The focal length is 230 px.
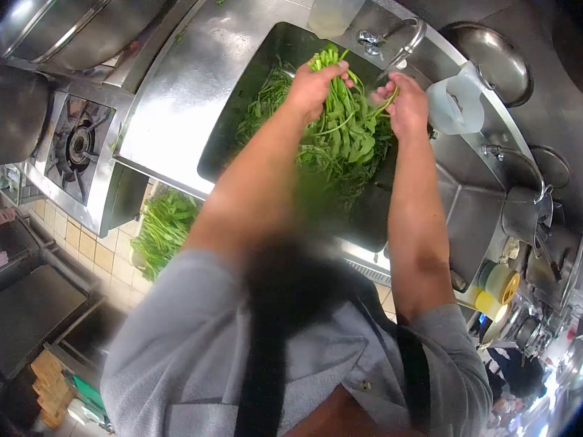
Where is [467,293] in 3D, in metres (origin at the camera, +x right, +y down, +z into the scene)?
(0.692, 0.290, 0.640)

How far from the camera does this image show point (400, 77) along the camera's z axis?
313 mm

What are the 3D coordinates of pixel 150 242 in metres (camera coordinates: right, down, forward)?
(-0.448, 0.076, 0.613)

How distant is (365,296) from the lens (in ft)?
0.978

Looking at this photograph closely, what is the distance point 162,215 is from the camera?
61.5 cm

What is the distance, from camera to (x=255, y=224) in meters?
0.284

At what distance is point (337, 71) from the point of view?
0.990 feet

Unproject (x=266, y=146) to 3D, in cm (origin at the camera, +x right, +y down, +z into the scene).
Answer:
(-3.6, -10.5, 31.4)

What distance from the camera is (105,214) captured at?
48.6cm

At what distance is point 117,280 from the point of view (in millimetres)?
1233

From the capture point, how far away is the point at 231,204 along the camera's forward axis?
294mm

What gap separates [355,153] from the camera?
0.470 meters
